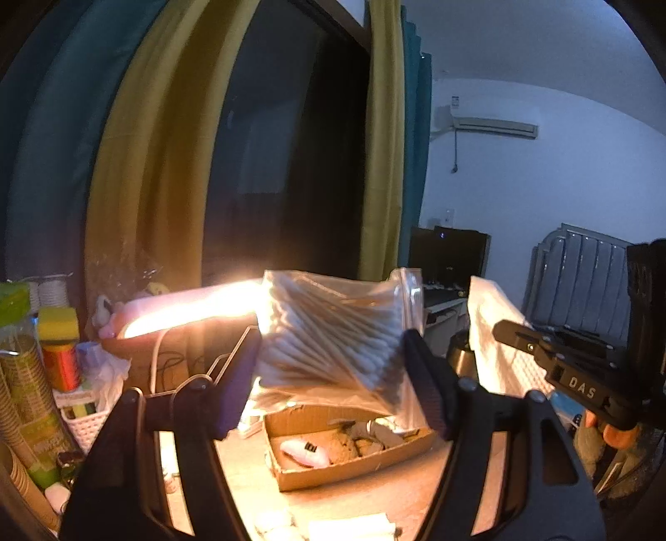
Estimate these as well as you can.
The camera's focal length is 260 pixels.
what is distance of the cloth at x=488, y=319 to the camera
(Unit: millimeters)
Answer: 178mm
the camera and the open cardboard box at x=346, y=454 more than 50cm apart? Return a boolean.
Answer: false
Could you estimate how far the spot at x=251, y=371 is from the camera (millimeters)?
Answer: 94mm
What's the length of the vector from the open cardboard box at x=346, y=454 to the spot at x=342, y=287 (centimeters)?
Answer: 31.3cm
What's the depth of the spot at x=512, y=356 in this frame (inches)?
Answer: 6.1in
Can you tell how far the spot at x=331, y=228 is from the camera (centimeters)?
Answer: 109.9cm
